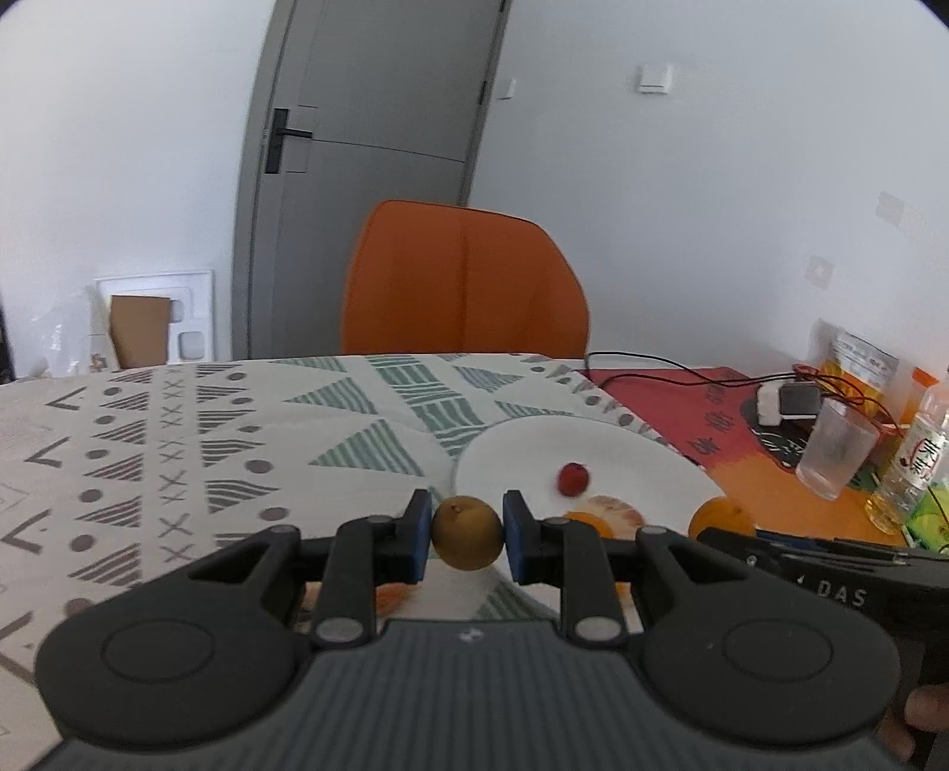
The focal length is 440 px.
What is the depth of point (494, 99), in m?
1.409
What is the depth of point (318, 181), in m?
1.330
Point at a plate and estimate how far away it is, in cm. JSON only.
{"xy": [522, 454], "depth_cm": 30.7}
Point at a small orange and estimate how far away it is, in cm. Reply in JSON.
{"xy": [723, 512], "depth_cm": 19.4}
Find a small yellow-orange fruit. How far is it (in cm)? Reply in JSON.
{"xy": [466, 525], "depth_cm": 12.5}
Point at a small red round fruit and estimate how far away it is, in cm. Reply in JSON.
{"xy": [575, 477], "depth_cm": 30.0}
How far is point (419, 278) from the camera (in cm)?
68.4
